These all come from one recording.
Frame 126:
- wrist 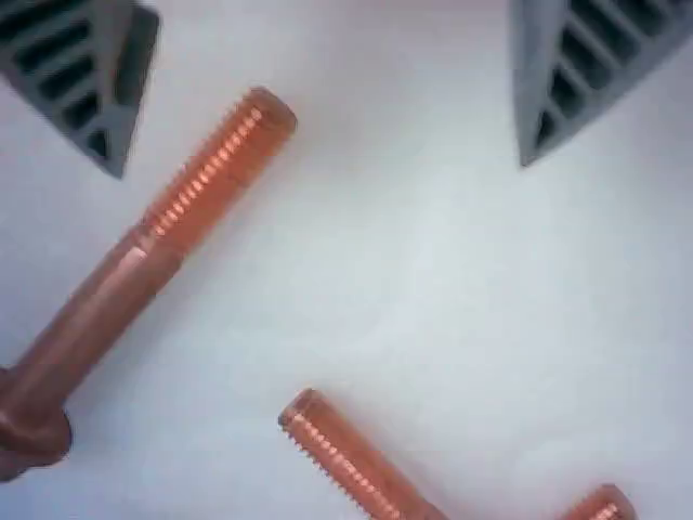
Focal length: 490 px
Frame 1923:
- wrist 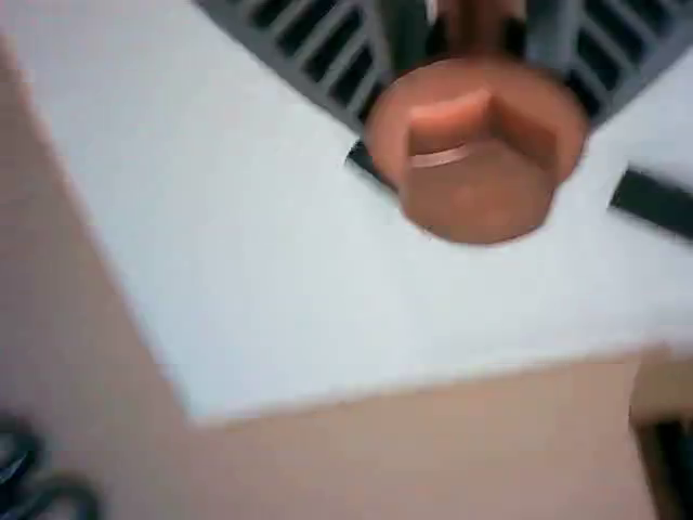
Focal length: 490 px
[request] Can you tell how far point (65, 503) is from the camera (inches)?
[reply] About 11 inches from the camera.
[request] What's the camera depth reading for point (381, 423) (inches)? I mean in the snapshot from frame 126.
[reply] Roughly 6 inches from the viewpoint.
